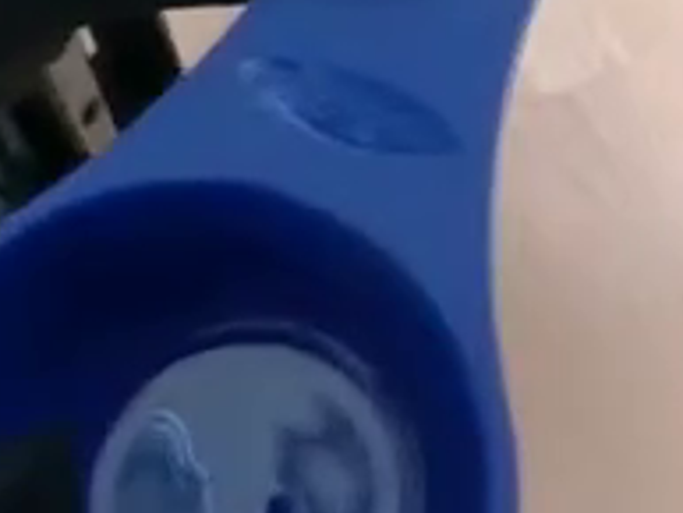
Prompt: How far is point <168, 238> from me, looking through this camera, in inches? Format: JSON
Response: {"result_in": 5}

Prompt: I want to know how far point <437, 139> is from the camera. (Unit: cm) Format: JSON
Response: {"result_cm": 13}

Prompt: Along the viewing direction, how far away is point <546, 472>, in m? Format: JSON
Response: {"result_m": 0.35}

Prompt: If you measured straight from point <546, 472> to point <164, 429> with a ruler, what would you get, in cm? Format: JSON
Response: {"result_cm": 22}

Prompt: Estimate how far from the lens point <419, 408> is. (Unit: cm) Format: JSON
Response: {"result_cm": 14}

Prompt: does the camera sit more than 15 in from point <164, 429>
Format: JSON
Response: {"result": false}

